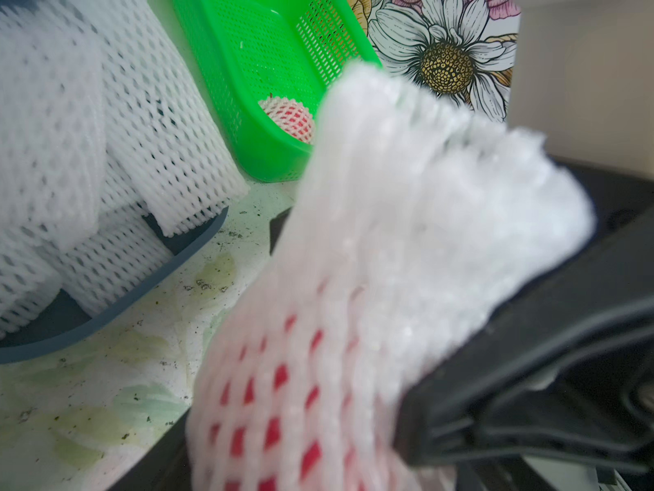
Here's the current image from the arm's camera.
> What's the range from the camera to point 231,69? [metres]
0.215 m.
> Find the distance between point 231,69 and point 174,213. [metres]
0.120 m.
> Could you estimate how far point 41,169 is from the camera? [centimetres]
12.6 cm.
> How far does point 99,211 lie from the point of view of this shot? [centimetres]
16.6 cm.
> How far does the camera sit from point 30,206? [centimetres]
12.5 cm.
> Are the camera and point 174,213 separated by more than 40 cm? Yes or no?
No.
